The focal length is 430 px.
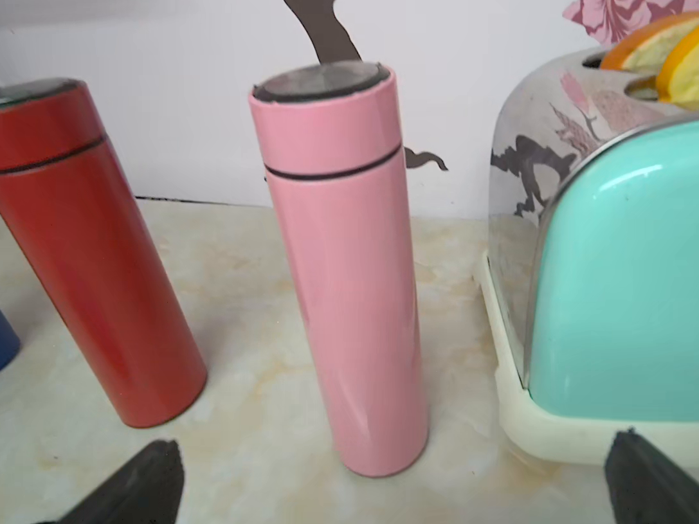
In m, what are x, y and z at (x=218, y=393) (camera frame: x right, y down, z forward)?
(-0.108, 0.101, 0.389)

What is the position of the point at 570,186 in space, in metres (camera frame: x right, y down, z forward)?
(0.103, -0.033, 0.190)

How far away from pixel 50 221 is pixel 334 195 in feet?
0.568

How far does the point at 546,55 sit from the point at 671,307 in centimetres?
30.6

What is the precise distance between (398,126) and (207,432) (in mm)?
281

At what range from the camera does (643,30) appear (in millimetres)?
243

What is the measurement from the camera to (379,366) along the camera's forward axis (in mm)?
234

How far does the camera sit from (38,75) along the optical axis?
0.674 meters

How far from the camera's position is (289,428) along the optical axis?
348mm

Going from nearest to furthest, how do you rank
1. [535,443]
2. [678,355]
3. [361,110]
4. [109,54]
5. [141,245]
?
1. [361,110]
2. [678,355]
3. [535,443]
4. [141,245]
5. [109,54]

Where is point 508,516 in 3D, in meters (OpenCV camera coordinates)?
(0.098, 0.143, 0.269)

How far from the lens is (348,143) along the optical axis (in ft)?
0.557

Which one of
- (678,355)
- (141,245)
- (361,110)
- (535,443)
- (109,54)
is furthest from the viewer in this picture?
(109,54)

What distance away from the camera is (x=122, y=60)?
0.605 m

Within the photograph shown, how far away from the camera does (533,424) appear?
250 millimetres

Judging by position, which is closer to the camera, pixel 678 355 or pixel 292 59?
pixel 678 355

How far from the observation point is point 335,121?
0.164 meters

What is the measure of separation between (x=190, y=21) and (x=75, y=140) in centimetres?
37.1

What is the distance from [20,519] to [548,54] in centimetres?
55.2

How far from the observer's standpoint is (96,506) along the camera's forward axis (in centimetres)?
8.0

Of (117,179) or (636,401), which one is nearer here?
(636,401)

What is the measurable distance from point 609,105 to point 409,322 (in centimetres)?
14.7

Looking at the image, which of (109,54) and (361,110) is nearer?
(361,110)
